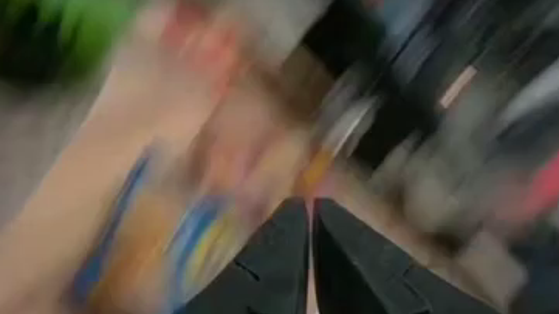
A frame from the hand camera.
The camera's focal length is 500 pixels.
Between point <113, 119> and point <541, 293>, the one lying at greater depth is point <541, 293>.
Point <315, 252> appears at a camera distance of 3.7 inches.
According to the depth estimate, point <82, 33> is 8.2 inches from the camera.
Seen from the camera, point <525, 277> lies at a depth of 29.5 inches.
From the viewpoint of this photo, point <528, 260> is 30.2 inches away.
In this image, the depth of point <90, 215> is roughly 12.9 inches.
